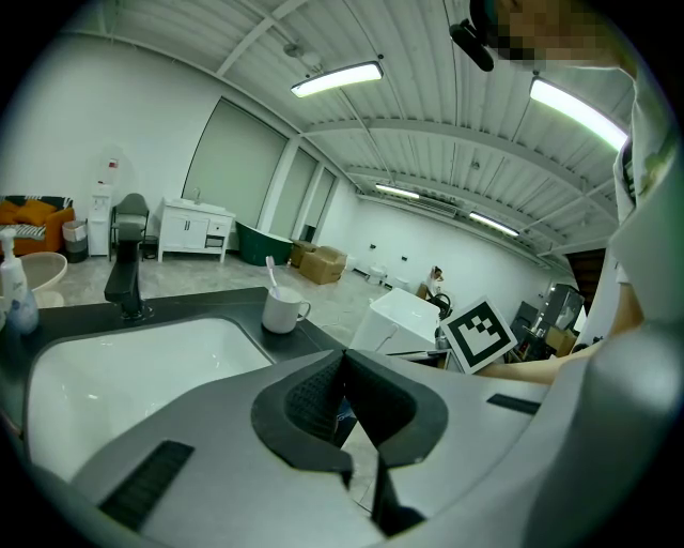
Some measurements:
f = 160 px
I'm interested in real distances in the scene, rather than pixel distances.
### The spot at pixel x=326, y=204 is how far from the spot at pixel x=307, y=152? Roughly is fine. Reply in plain English.
Straight line: 1.7 meters.

### Depth check: which is nearer the camera, the spot at pixel x=221, y=176 or the spot at pixel x=263, y=345? Reply in plain English.
The spot at pixel x=263, y=345 is nearer the lens.

### So is the spot at pixel x=307, y=152 further from the camera than 5 meters, would you say?
no

### Who is nearer to the camera, the spot at pixel x=385, y=207 or the spot at pixel x=327, y=185? Reply in plain English.
The spot at pixel x=327, y=185 is closer.

